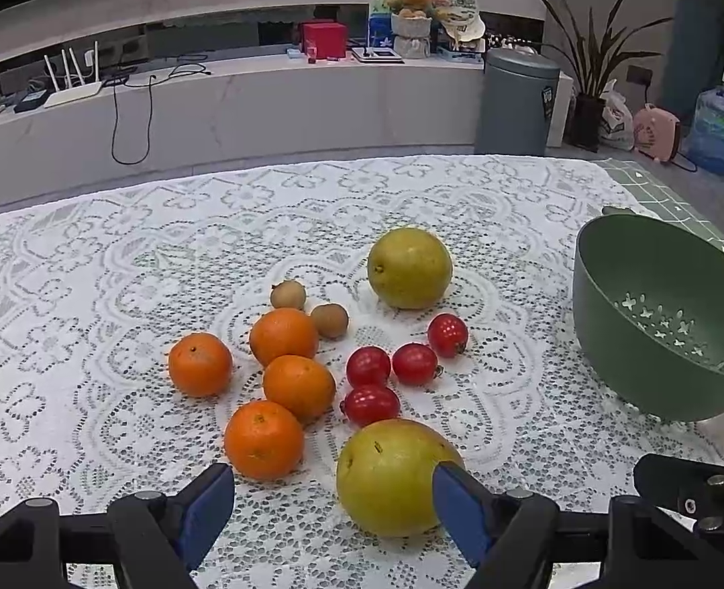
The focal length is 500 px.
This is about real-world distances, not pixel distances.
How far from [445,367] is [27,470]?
0.997 ft

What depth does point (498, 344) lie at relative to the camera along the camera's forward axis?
0.378m

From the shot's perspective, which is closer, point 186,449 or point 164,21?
point 186,449

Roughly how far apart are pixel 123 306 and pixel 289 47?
62.15 inches

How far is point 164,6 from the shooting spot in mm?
1422

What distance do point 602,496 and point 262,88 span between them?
1510 mm

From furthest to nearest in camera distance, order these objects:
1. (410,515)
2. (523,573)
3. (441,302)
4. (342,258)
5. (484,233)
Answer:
(484,233) > (342,258) > (441,302) > (410,515) > (523,573)

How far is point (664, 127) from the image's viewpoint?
183.0cm

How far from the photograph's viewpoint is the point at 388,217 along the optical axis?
522 mm

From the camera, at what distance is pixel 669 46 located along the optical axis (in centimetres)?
187.5

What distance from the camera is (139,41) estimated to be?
147.5 centimetres

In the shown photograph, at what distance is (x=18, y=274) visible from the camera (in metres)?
0.437

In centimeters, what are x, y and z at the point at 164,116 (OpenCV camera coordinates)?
(-61.3, -58.1, 144.0)

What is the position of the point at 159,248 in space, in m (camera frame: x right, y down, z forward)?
(-0.200, -0.050, 0.469)

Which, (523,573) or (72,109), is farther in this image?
(72,109)

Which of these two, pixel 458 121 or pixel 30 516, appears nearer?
pixel 30 516

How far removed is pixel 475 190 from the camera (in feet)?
1.916

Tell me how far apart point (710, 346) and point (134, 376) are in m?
0.485

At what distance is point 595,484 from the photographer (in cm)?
28.1

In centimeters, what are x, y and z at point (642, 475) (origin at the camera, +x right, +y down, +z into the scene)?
(10.4, 6.2, 15.3)

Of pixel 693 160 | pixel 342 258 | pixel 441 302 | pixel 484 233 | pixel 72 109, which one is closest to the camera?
pixel 441 302

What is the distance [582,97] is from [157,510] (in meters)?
2.129

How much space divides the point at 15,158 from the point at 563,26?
82.06 inches
